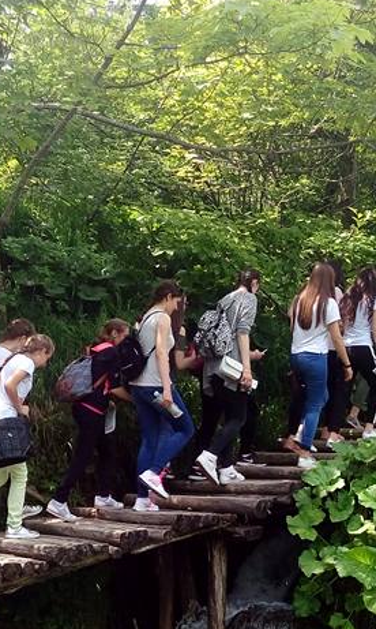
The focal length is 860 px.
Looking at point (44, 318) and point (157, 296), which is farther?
point (44, 318)

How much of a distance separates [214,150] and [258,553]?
431 centimetres

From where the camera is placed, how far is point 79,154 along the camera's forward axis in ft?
30.2

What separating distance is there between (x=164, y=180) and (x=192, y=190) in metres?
0.94

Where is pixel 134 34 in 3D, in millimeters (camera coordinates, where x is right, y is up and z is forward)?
(-482, 2454, 8157)

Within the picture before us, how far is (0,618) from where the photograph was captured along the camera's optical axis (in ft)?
23.5

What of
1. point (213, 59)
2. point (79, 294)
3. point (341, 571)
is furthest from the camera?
point (79, 294)

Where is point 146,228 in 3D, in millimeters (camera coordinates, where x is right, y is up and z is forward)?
(-484, 973, 10288)

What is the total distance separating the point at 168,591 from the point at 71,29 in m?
5.18

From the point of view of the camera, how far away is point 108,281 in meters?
9.98

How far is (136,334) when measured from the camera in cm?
728

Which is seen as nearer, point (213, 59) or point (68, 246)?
point (213, 59)

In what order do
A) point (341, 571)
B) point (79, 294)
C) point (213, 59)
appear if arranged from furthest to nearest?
point (79, 294) > point (213, 59) > point (341, 571)

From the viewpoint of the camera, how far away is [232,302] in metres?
7.66

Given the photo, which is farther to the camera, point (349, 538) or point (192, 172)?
point (192, 172)

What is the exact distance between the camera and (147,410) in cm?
734

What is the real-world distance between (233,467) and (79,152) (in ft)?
11.9

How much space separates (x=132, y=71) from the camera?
8.27m

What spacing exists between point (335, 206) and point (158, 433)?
7.44 meters

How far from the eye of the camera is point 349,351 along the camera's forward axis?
29.1ft

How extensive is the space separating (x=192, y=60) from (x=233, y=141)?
2108 mm

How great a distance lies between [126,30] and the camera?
783 centimetres

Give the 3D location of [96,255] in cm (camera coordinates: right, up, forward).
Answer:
(-103, 63, 980)
